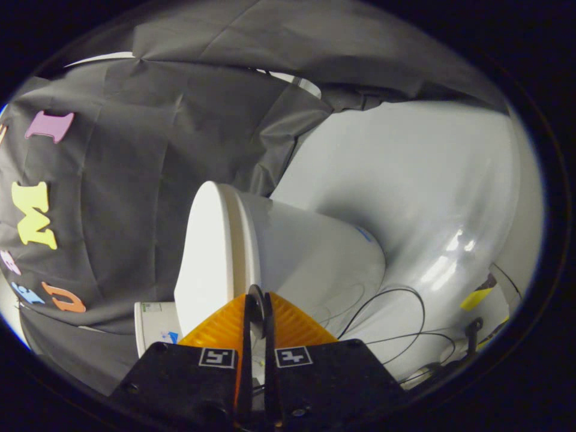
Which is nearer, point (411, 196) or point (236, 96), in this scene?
point (411, 196)

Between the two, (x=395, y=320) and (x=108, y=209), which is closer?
(x=395, y=320)

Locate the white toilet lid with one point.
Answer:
(206, 252)

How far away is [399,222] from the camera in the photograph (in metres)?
0.47

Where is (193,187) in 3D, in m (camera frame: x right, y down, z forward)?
(-0.483, -0.173, 0.905)

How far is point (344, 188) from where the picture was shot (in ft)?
2.19

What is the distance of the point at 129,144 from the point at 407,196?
1.08 meters

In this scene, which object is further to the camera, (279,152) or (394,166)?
(279,152)

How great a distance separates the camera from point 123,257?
2.376ft

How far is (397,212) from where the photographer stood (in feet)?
1.56

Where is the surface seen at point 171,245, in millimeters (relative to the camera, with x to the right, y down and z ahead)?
(-638, 190, 916)

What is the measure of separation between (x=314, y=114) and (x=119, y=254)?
4.161 ft

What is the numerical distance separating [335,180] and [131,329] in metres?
1.75

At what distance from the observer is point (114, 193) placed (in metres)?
0.61

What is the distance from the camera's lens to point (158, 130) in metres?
0.65

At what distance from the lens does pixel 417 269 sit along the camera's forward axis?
39.0 centimetres

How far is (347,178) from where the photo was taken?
2.162 feet

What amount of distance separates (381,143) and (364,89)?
0.752ft
